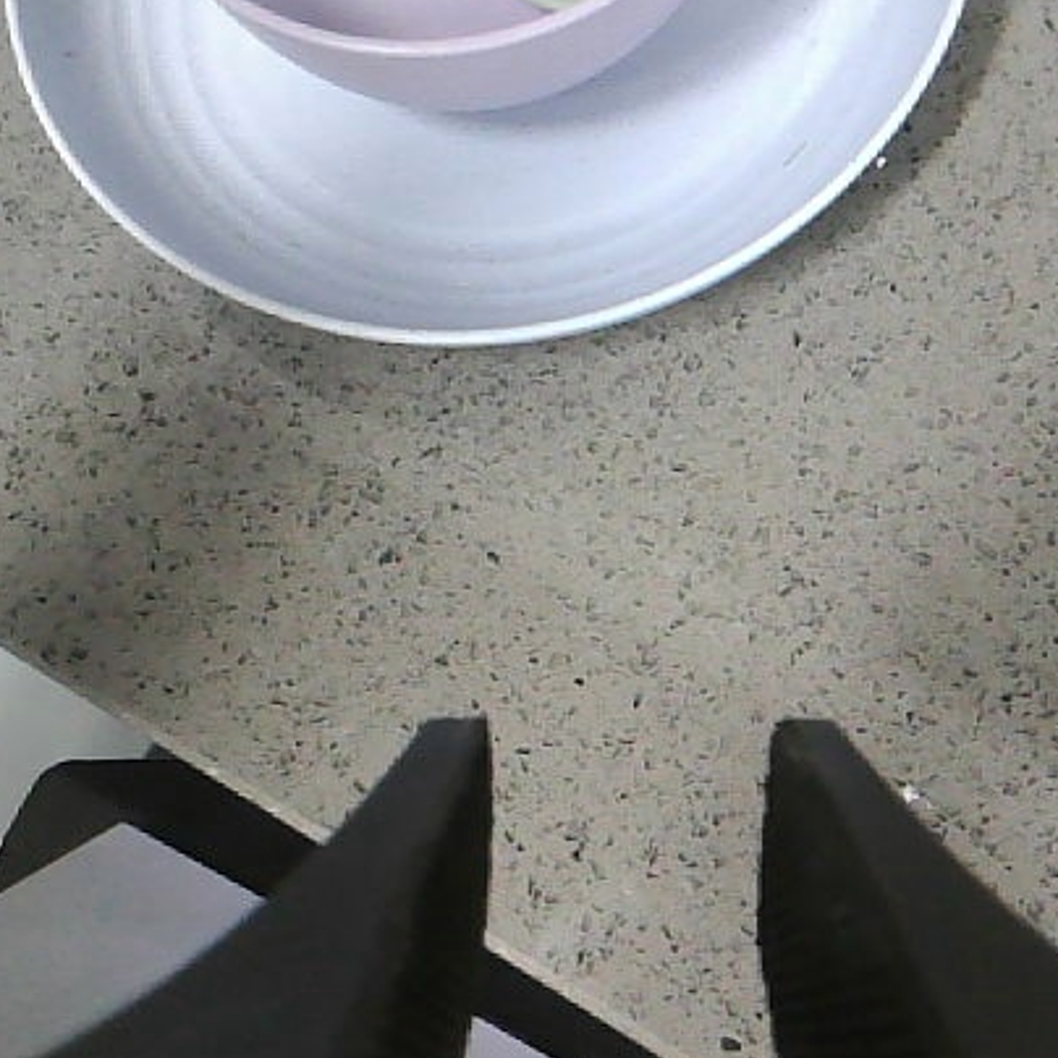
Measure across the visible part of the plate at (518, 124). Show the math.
Real span ~ 18.1 cm
Edge pixels: (45, 124), (899, 124)
Apparent span = 899 - 45 = 854 px
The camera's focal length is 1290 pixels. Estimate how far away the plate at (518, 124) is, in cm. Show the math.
Depth = focal length * real span / apparent span = 1290 * 18.1 / 854 = 27.3 cm
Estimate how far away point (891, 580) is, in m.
0.267
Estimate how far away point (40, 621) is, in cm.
27.7
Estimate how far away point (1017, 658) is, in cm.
26.0
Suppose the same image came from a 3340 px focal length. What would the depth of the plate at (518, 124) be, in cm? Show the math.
Depth = focal length * real span / apparent span = 3340 * 18.1 / 854 = 70.8 cm
